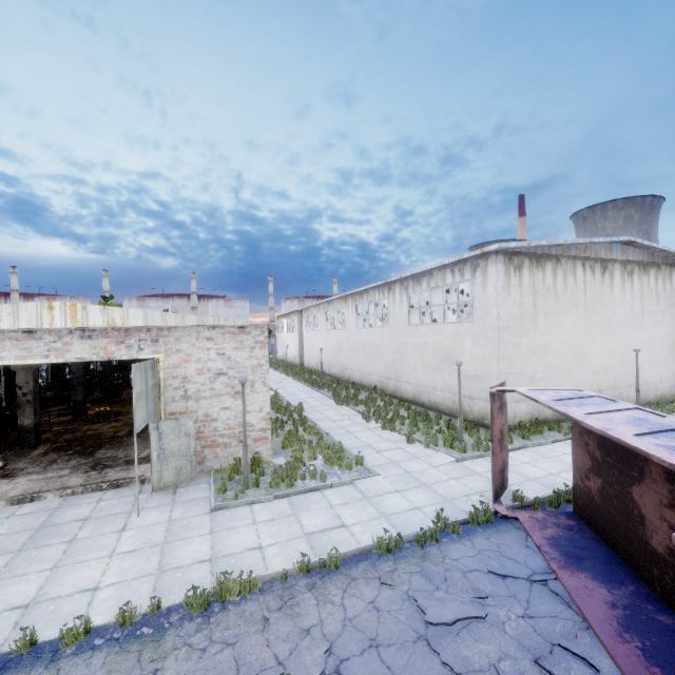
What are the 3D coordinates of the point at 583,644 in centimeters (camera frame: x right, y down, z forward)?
(349, 436, 479)

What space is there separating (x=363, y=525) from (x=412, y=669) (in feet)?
11.4

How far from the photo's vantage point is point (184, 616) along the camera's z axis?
5574 millimetres

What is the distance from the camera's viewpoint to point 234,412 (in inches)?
470

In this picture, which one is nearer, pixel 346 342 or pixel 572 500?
pixel 572 500

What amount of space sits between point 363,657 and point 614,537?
541 centimetres

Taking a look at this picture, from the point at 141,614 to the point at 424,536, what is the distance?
539cm

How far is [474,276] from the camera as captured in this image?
52.0ft

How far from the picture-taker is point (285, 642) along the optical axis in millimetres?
5043

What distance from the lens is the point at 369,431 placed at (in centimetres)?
1559

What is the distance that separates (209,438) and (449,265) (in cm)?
1376

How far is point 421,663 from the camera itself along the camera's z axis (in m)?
4.66

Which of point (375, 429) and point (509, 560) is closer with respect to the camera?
point (509, 560)

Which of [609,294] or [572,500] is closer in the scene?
[572,500]

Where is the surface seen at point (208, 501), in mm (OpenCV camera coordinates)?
(-3616, 4590, 9445)

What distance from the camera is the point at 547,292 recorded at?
15.8 metres

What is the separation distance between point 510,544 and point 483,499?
1.95 m

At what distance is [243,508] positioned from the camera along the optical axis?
8984 millimetres

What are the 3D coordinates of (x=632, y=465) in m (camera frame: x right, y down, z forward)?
(5.28, 2.30, 6.05)

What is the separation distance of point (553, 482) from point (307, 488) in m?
7.24

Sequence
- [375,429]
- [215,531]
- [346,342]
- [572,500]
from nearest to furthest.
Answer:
1. [215,531]
2. [572,500]
3. [375,429]
4. [346,342]

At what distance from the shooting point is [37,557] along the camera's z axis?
722cm

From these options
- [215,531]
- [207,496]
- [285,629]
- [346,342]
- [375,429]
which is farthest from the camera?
[346,342]
